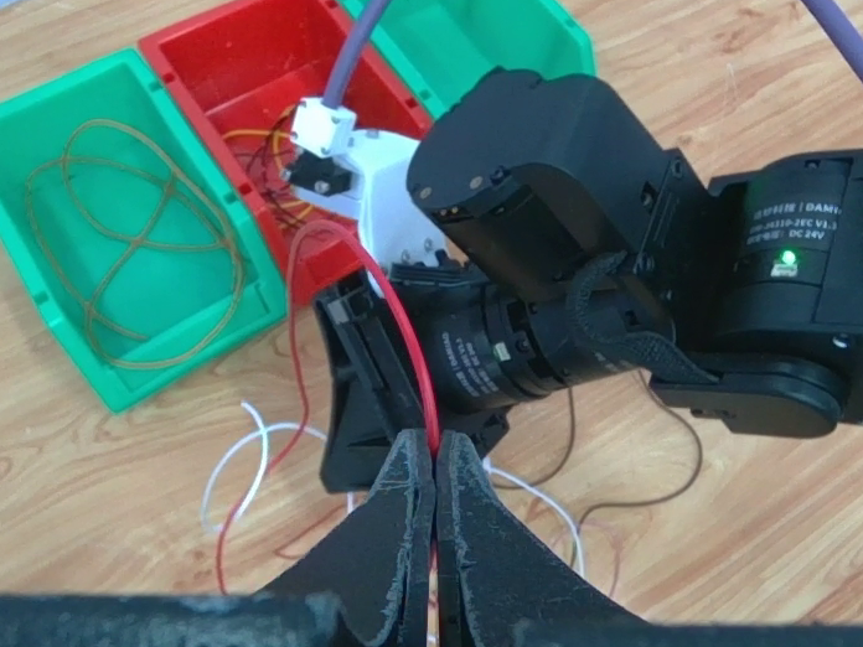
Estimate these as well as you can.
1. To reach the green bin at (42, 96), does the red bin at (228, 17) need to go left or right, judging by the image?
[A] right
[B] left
[B] left
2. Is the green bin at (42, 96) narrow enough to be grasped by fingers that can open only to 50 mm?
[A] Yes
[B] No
[B] No
